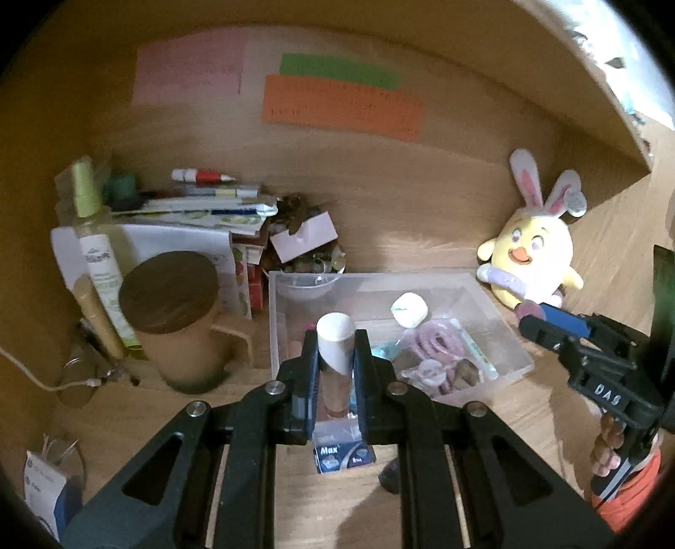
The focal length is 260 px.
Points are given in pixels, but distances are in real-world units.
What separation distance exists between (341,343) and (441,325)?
232 millimetres

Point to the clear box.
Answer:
(513,338)

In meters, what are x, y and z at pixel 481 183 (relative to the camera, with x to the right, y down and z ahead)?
(0.237, -0.148, 0.362)

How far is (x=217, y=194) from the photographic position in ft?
0.84

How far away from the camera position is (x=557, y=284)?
0.31m

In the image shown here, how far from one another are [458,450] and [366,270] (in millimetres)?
371

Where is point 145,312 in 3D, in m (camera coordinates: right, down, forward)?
(-0.135, 0.028, 0.146)

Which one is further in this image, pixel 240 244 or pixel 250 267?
pixel 250 267

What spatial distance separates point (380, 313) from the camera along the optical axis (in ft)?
1.07

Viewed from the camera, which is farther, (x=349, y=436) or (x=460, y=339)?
(x=460, y=339)

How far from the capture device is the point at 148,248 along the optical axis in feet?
0.61

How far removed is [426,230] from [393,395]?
0.37m

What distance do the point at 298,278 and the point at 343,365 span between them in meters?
0.16

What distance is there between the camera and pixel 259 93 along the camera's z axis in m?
0.24

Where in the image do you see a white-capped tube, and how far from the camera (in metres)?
[336, 344], 0.110 metres

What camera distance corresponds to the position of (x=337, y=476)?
17.3cm

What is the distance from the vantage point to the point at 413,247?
1.368 ft

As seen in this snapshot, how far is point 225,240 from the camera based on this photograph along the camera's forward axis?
192 mm

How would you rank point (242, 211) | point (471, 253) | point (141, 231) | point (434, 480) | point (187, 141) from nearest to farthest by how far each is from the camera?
point (434, 480) < point (141, 231) < point (242, 211) < point (187, 141) < point (471, 253)
